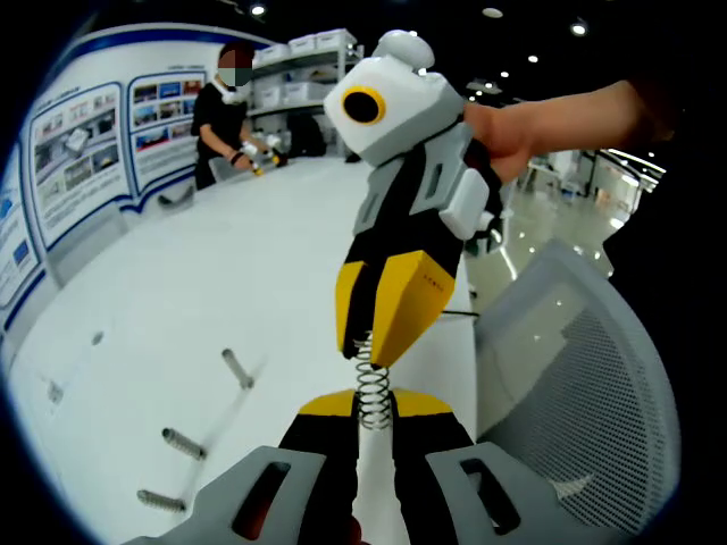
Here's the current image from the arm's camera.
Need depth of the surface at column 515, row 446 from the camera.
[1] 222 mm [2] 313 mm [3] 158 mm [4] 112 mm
[3]
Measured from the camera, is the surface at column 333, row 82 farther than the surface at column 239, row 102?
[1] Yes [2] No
[1]
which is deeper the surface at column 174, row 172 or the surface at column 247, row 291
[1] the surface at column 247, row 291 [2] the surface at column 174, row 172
[2]
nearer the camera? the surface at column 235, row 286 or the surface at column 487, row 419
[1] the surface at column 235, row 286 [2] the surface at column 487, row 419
[2]
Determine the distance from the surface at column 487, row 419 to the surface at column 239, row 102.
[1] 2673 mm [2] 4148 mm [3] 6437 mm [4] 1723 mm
[4]
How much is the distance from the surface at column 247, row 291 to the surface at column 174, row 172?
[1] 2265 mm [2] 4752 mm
[1]
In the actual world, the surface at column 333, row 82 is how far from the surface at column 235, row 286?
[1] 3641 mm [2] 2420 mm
[1]
